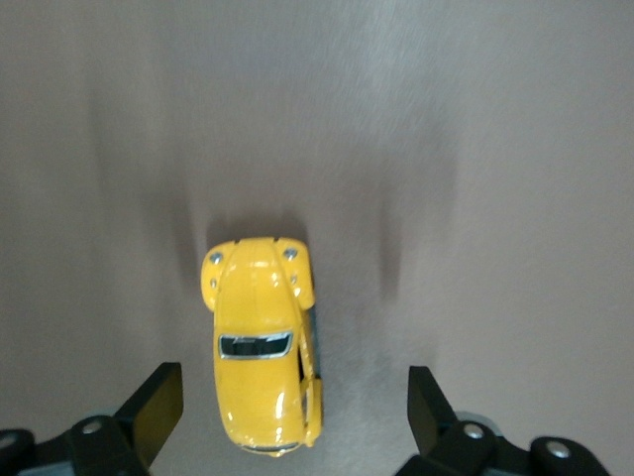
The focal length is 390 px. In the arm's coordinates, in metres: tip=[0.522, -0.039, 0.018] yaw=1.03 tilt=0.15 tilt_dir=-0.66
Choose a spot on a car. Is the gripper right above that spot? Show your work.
Car: at (261, 341)
Spot straight below the gripper: (296, 387)
Gap right in the picture ≈ -0.013 m
Gap up in the picture ≈ 0.025 m
Picture right, in the arm's axes = (cos(yaw), sin(yaw)) = (cos(1.03), sin(1.03)) = (0.515, 0.857)
Picture up, in the arm's axes = (-sin(yaw), cos(yaw)) = (-0.857, 0.515)
Move = gap right · picture right + gap up · picture up = -0.013 · (0.515, 0.857) + 0.025 · (-0.857, 0.515) = (-0.028, 0.002) m
Goal = tip + move = (0.522, -0.039) + (-0.028, 0.002) = (0.494, -0.037) m
Length of the move = √((-0.028)² + 0.002²) = 0.028 m
Lined up (within 0.02 m)? 0.028 ≥ 0.02, so no
